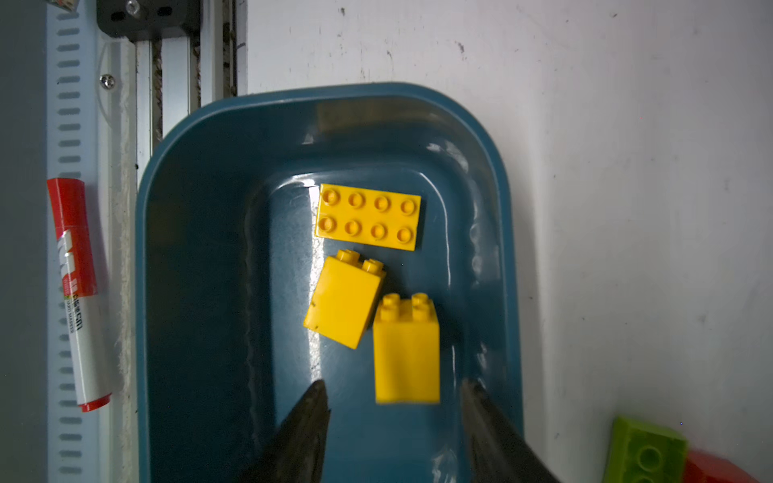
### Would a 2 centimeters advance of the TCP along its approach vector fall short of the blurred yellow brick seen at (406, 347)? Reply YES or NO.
YES

